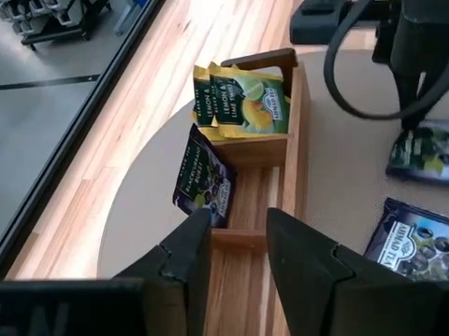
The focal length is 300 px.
- TCP lateral offset to the wooden tray at 296,112: Right by 0.06 m
- up-down alignment to the tray stand yellow-green packets at 243,98, tool frame: Up by 0.03 m
- the tray stand yellow-green packets at 243,98 horizontal side vs hand: Right
